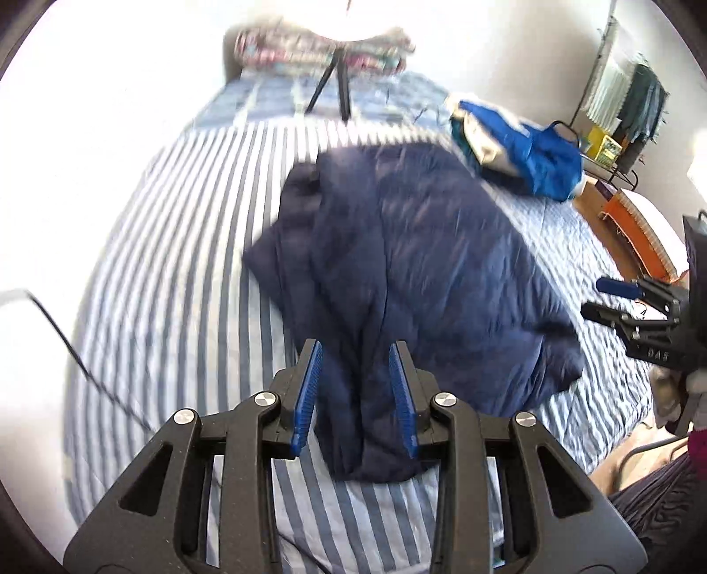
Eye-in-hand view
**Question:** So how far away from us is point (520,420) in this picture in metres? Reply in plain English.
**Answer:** The picture puts point (520,420) at a depth of 0.06 meters.

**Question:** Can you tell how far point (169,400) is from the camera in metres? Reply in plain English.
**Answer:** Point (169,400) appears at a camera distance of 0.19 meters.

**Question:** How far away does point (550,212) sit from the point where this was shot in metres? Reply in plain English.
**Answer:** Along the camera's viewing axis, point (550,212) is 0.46 meters out.

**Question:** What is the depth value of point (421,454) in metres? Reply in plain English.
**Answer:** The range from the camera to point (421,454) is 0.06 meters.

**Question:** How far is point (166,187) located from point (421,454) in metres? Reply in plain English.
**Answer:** A straight line from point (166,187) to point (421,454) would be 0.50 meters long.

